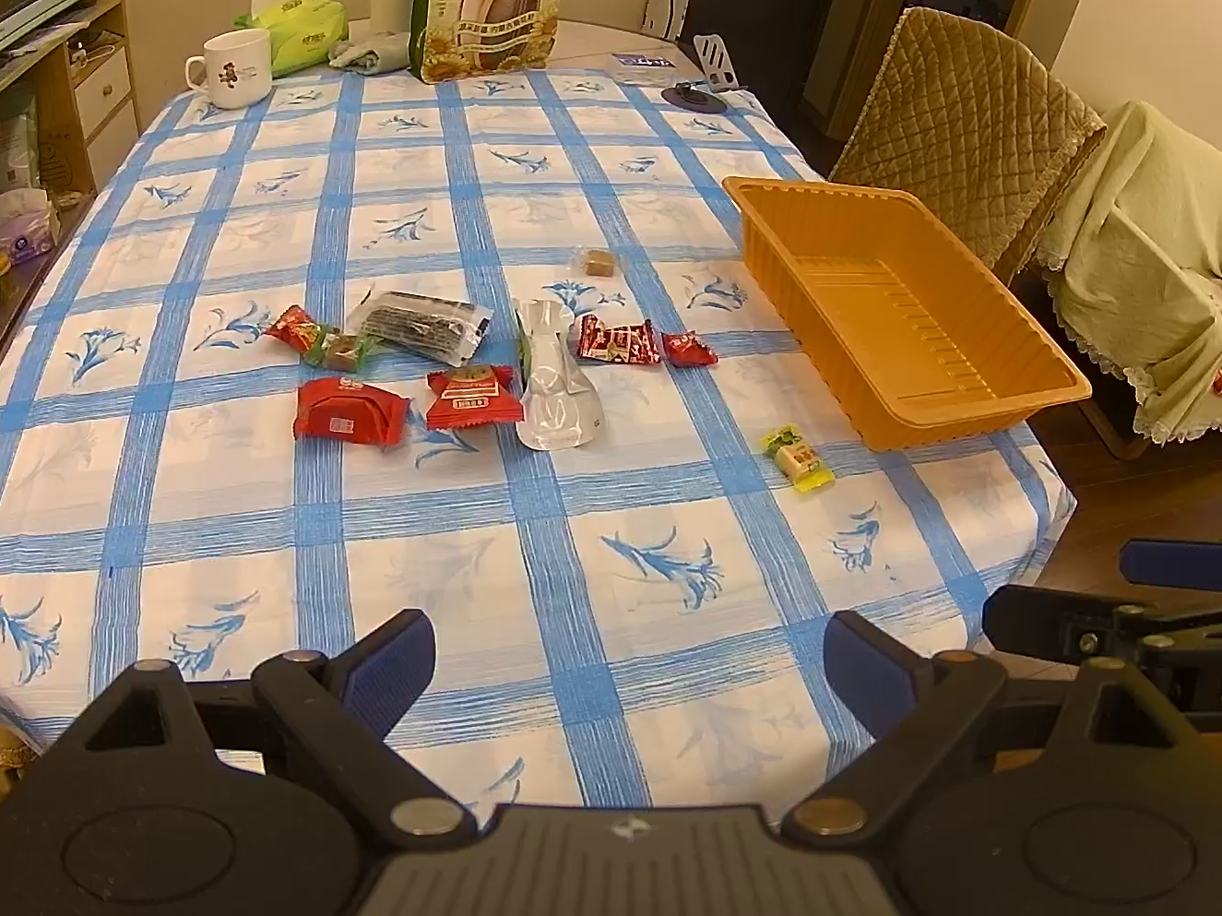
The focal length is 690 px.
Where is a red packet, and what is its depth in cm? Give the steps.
Location: (337, 407)
Edges: (348, 441), (353, 380)
Apparent span = √((353 - 348)² + (441 - 380)²) = 61 px
Physical span ≈ 3.4 cm
Depth = focal length · physical span / apparent span = 690 · 3.4 / 61 = 38.5 cm
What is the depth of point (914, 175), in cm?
104.1
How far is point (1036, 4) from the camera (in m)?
1.58
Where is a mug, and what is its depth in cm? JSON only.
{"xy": [240, 57], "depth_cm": 60.3}
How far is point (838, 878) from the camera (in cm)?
5.0
